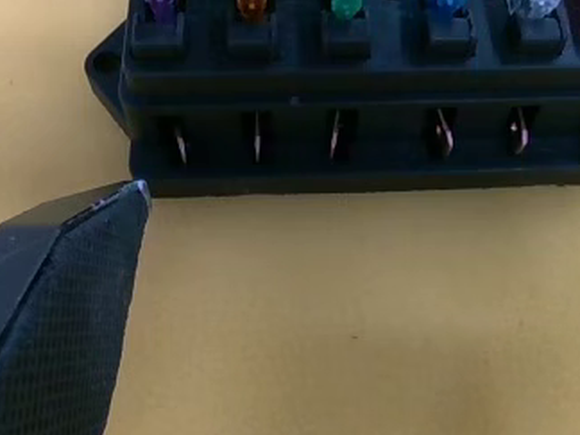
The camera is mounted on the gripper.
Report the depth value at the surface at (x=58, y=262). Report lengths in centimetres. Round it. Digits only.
7
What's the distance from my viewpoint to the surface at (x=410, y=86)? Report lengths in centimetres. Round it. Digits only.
12
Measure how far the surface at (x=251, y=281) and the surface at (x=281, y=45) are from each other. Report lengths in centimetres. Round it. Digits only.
4
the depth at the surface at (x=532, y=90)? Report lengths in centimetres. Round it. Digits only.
12
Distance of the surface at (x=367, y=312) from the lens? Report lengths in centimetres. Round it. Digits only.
13
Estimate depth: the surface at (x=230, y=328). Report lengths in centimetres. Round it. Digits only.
13
